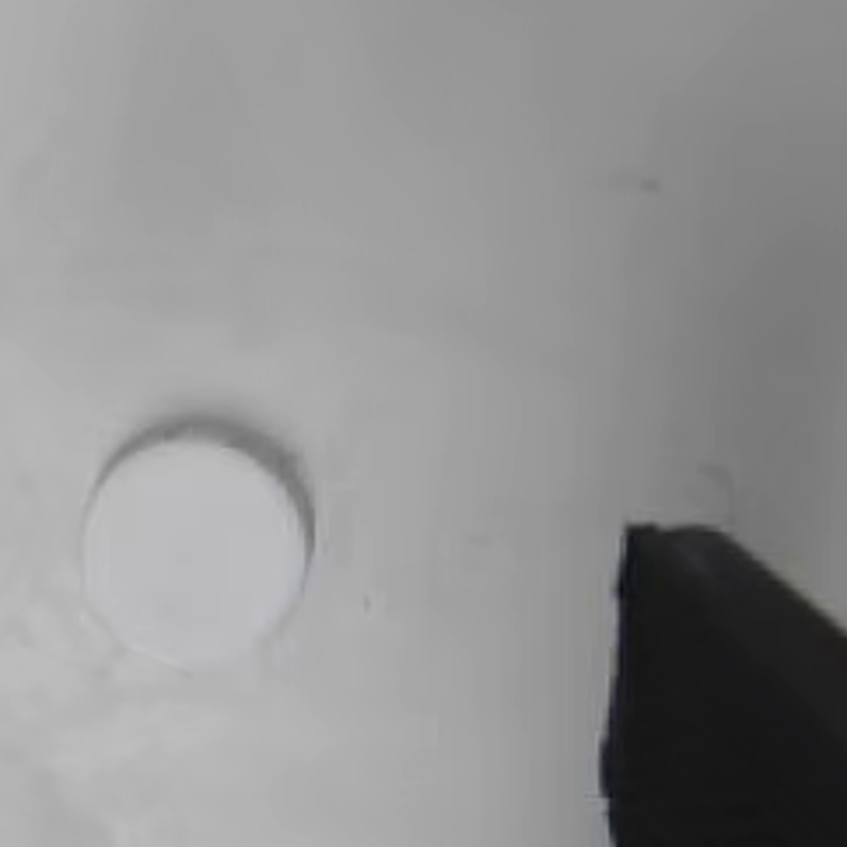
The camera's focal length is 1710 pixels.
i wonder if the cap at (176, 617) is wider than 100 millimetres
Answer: no
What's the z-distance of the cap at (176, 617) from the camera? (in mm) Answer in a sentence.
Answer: The range from the camera to the cap at (176, 617) is 296 millimetres.
